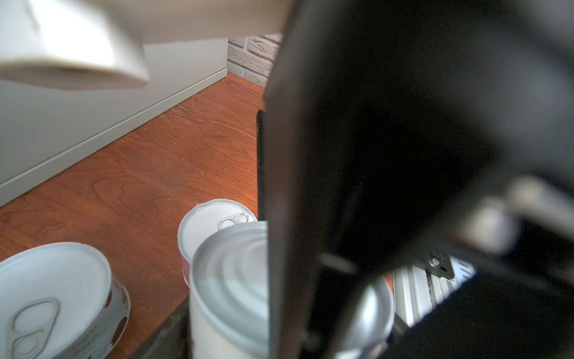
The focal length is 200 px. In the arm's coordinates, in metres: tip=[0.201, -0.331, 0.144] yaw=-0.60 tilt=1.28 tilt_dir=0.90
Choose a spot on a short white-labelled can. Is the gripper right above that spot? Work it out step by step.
Short white-labelled can: pixel (64, 301)
Going straight down, the gripper lands at: (243, 357)
Error right in the picture ≈ -0.127 m
Error up in the picture ≈ 0.016 m
Picture right, in the arm's axes = (cos(yaw), sin(yaw)) = (cos(-0.60), sin(-0.60)) = (0.825, -0.565)
Picture up, in the arm's axes = (-sin(yaw), cos(yaw)) = (0.565, 0.825)
Move = error right × picture right + error up × picture up = -0.127 × (0.825, -0.565) + 0.016 × (0.565, 0.825) = (-0.096, 0.085) m
Goal = tip + move = (0.201, -0.331) + (-0.096, 0.085) = (0.105, -0.246) m
Distance to move = √((-0.096)² + 0.085²) = 0.128 m
Lined up (within 0.02 m)? 0.128 ≥ 0.02, so no
